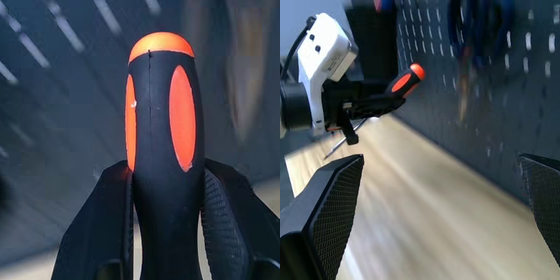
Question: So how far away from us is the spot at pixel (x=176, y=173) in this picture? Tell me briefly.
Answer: The camera is 81 mm from the spot at pixel (x=176, y=173).

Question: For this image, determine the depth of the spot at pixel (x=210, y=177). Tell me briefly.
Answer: Depth: 81 mm.

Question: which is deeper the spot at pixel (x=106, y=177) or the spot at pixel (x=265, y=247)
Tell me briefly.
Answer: That's the spot at pixel (x=106, y=177).

